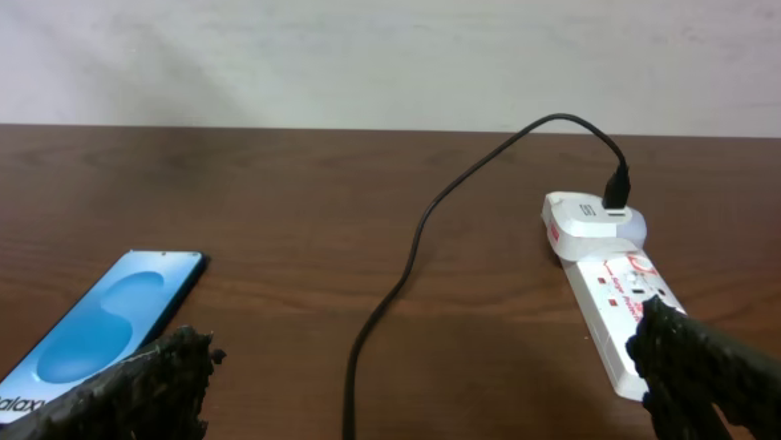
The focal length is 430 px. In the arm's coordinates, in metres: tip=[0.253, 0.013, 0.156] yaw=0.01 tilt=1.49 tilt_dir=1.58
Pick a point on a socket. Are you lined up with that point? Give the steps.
Socket: pixel (610, 299)
Where the gripper would land if lowered vertically: below the image
Error right in the image ≈ 0.143 m
Error up in the image ≈ 0.164 m
Image right, in the arm's axes = (cos(yaw), sin(yaw)) = (cos(0.01), sin(0.01)) = (1.000, 0.010)
Image up, in the arm's axes = (-sin(yaw), cos(yaw)) = (-0.010, 1.000)
Move = error right * image right + error up * image up = 0.143 * (1.000, 0.010) + 0.164 * (-0.010, 1.000) = (0.141, 0.165) m
Goal = tip + move = (0.253, 0.013) + (0.141, 0.165) = (0.394, 0.178) m
Distance to move = sqrt(0.141^2 + 0.165^2) = 0.217 m
Lined up (within 0.02 m)? 0.217 >= 0.02, so no
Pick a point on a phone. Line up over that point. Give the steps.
Phone: pixel (98, 327)
Where the gripper would land if lowered vertically: below the image
Error right in the image ≈ -0.218 m
Error up in the image ≈ 0.150 m
Image right, in the arm's axes = (cos(yaw), sin(yaw)) = (cos(0.01), sin(0.01)) = (1.000, 0.010)
Image up, in the arm's axes = (-sin(yaw), cos(yaw)) = (-0.010, 1.000)
Move = error right * image right + error up * image up = -0.218 * (1.000, 0.010) + 0.150 * (-0.010, 1.000) = (-0.220, 0.148) m
Goal = tip + move = (0.253, 0.013) + (-0.220, 0.148) = (0.033, 0.161) m
Distance to move = sqrt((-0.220)^2 + 0.148^2) = 0.265 m
Lined up before moving (within 0.02 m)? 0.265 >= 0.02, so no
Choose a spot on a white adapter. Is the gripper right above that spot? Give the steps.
White adapter: pixel (583, 218)
Where the gripper would land if lowered vertically: below the image
Error right in the image ≈ 0.139 m
Error up in the image ≈ 0.227 m
Image right, in the arm's axes = (cos(yaw), sin(yaw)) = (cos(0.01), sin(0.01)) = (1.000, 0.010)
Image up, in the arm's axes = (-sin(yaw), cos(yaw)) = (-0.010, 1.000)
Move = error right * image right + error up * image up = 0.139 * (1.000, 0.010) + 0.227 * (-0.010, 1.000) = (0.137, 0.228) m
Goal = tip + move = (0.253, 0.013) + (0.137, 0.228) = (0.390, 0.241) m
Distance to move = sqrt(0.137^2 + 0.228^2) = 0.266 m
Lined up (within 0.02 m)? 0.266 >= 0.02, so no
